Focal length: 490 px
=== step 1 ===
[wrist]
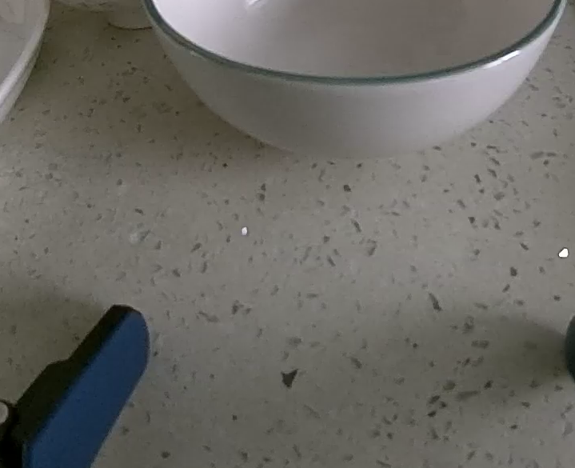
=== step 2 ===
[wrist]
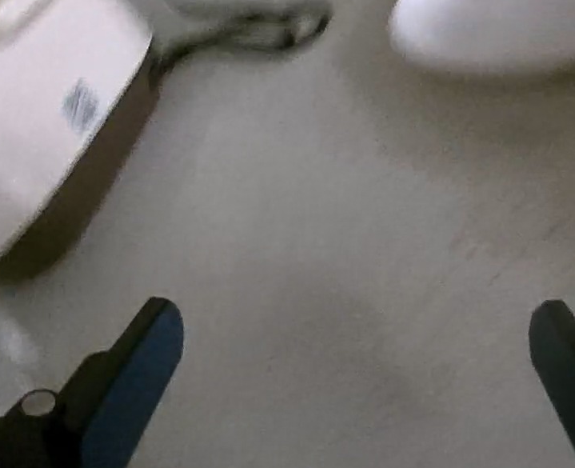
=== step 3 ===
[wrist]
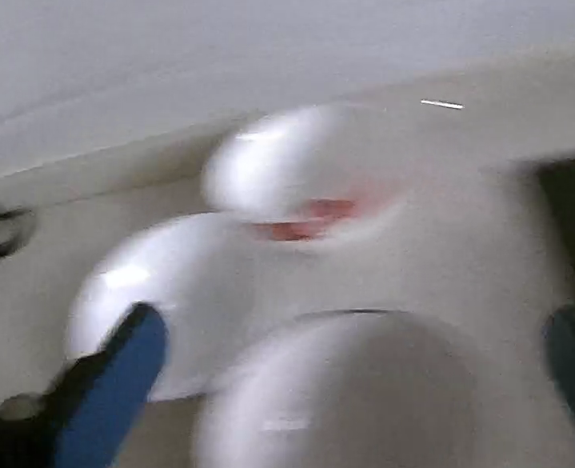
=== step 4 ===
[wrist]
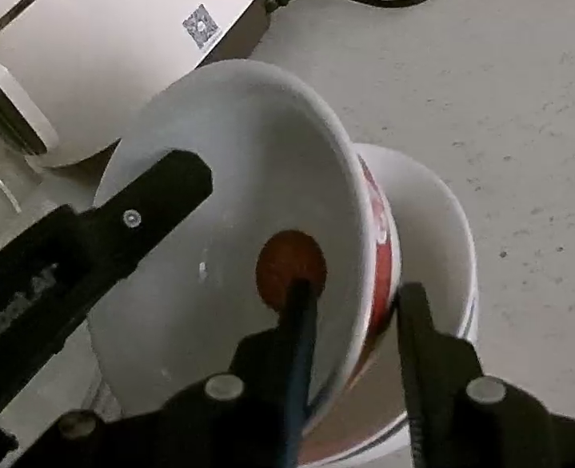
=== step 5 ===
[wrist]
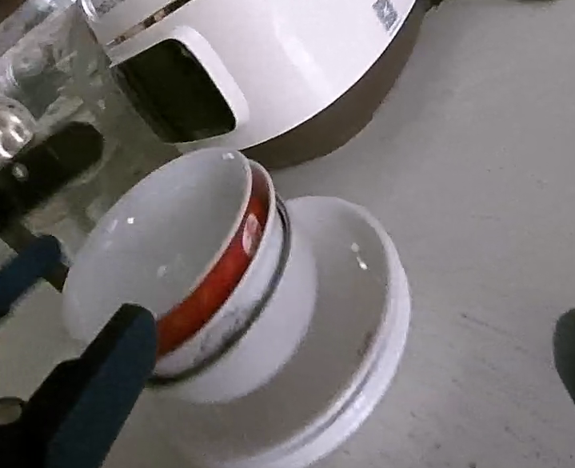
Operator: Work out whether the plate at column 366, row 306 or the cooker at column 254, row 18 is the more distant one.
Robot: cooker
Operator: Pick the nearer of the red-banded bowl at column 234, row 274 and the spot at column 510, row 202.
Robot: red-banded bowl at column 234, row 274
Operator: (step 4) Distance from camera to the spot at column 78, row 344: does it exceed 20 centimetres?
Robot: yes
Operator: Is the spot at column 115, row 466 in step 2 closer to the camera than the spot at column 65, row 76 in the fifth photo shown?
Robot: yes
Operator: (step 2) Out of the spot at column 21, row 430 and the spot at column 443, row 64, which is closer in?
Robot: spot at column 21, row 430
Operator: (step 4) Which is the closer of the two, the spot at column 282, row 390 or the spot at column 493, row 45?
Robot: spot at column 282, row 390
